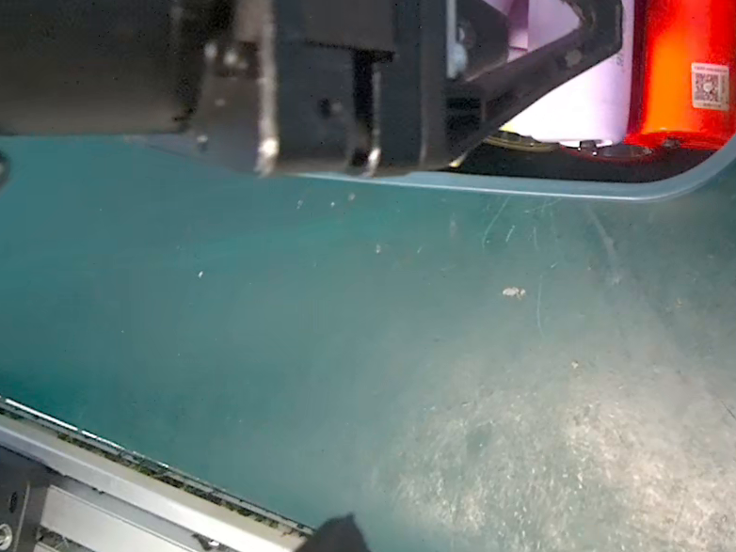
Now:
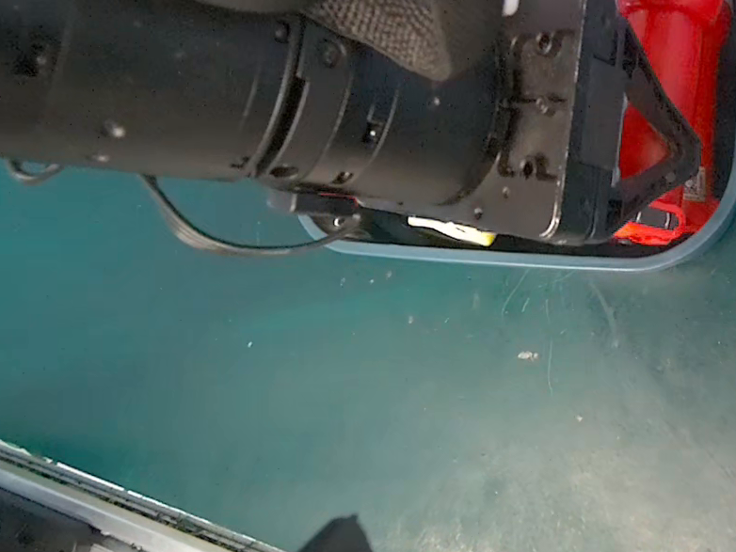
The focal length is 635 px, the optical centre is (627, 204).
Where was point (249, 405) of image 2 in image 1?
[206, 341]
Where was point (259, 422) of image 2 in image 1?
[217, 360]
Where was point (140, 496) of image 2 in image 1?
[95, 437]
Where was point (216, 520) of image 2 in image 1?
[177, 465]
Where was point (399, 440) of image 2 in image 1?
[371, 384]
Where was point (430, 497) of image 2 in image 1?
[408, 448]
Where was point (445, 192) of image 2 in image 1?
moved
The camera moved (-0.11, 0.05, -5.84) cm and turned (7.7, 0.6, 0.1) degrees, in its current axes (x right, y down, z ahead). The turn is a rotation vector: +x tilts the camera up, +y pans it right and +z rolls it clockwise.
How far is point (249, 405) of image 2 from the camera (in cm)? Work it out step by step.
Match in image 1: (206, 341)
Lens distortion: small, but non-square pixels can throw off triangulation
Estimated depth ≈ 38.8 cm
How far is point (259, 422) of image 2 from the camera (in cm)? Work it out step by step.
Match in image 1: (217, 360)
Lens distortion: small, but non-square pixels can throw off triangulation
Estimated depth ≈ 38.3 cm
